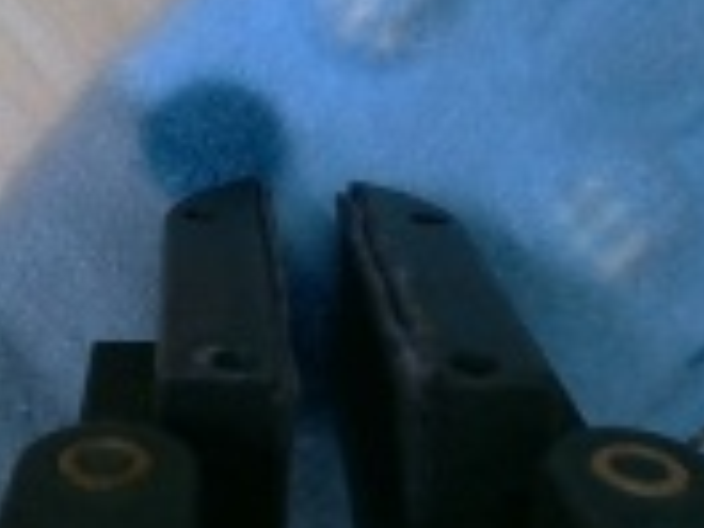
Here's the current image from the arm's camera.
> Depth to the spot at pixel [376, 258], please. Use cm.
Seen from the camera, the spot at pixel [376, 258] lies at a depth of 8.4 centimetres.
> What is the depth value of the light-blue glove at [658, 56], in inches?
The z-distance from the camera to the light-blue glove at [658, 56] is 3.7 inches.
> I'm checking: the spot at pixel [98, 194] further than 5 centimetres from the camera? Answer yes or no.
Yes
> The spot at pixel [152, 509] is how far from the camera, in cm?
The spot at pixel [152, 509] sits 6.3 centimetres from the camera.
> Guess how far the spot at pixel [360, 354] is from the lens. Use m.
The camera sees the spot at pixel [360, 354] at a depth of 0.083 metres.
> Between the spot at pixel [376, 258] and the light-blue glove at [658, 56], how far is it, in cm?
The spot at pixel [376, 258] lies at a distance from the light-blue glove at [658, 56] of about 2.9 centimetres.
